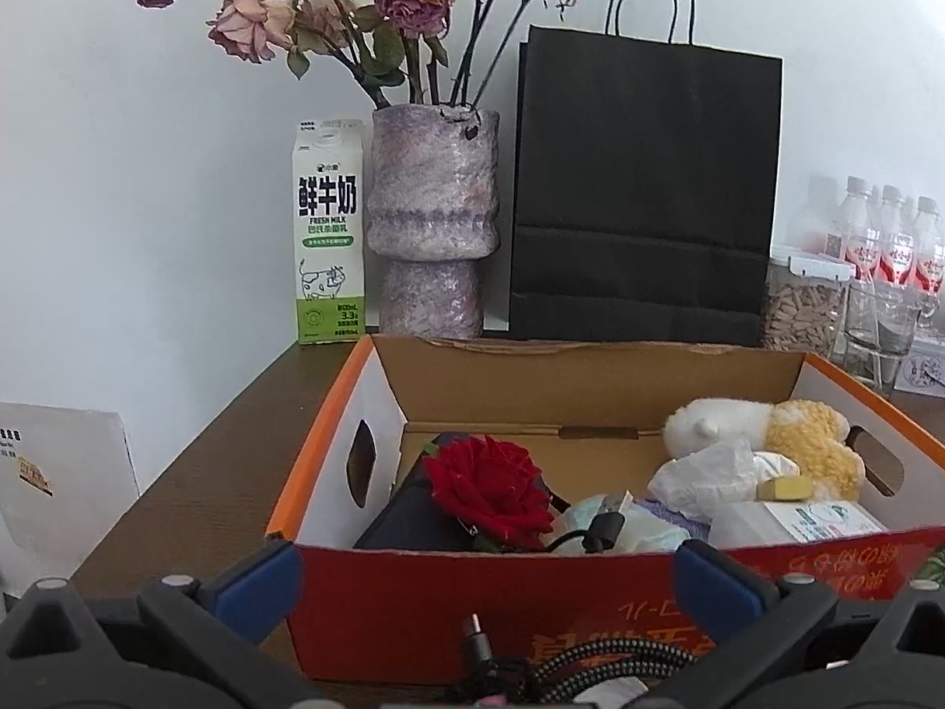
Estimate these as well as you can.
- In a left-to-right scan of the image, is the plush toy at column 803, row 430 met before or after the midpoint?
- After
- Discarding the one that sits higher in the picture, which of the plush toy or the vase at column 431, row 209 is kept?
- The plush toy
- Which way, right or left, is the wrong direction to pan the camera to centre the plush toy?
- Left
